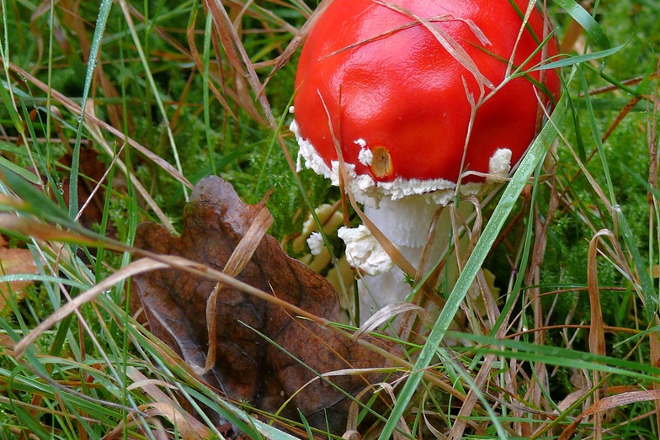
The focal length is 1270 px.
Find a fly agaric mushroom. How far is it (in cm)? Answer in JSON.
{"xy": [418, 98], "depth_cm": 28.2}
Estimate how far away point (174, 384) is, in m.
0.285
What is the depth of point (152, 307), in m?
0.319
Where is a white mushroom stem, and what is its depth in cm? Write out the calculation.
Pixel: (405, 240)
Edges: (359, 318), (431, 195)
Apparent size = √((431 - 359)² + (318 - 195)²) = 143 px
Physical size ≈ 3.5 cm
Depth = focal length × physical size / apparent size = 1270 × 3.5 / 143 = 31.1 cm
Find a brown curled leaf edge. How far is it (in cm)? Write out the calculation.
Pixel: (256, 325)
Edges: (143, 224), (365, 410)
Apparent size = √((365 - 143)² + (410 - 224)²) = 290 px
Physical size ≈ 7.2 cm
Depth = focal length × physical size / apparent size = 1270 × 7.2 / 290 = 31.5 cm
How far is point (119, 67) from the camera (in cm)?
37.9
